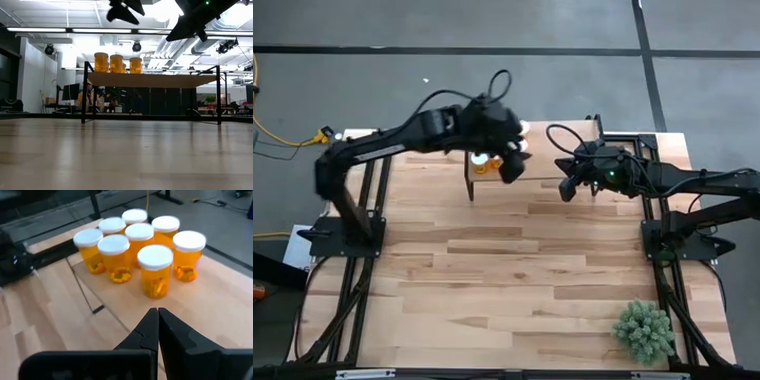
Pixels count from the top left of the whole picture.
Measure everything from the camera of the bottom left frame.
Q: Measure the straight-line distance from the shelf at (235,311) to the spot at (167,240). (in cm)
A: roughly 14.5 centimeters
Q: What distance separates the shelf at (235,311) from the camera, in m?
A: roughly 0.206 meters
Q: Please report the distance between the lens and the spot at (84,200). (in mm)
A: roughly 3439 millimeters
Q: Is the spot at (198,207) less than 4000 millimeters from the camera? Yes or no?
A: yes
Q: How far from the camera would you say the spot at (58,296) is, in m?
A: roughly 0.495 meters
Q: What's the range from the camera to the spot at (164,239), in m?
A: roughly 0.272 meters
